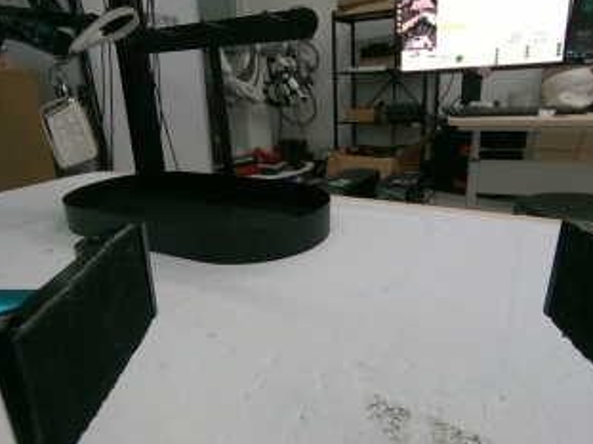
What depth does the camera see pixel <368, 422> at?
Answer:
It's about 17.2 centimetres away.
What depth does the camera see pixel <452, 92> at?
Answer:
It's about 293.1 centimetres away.
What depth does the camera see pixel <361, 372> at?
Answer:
It's about 20.1 centimetres away.
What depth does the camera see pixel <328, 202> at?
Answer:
It's about 36.5 centimetres away.
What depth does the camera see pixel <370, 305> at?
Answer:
It's about 26.0 centimetres away.
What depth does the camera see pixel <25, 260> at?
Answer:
It's about 35.8 centimetres away.
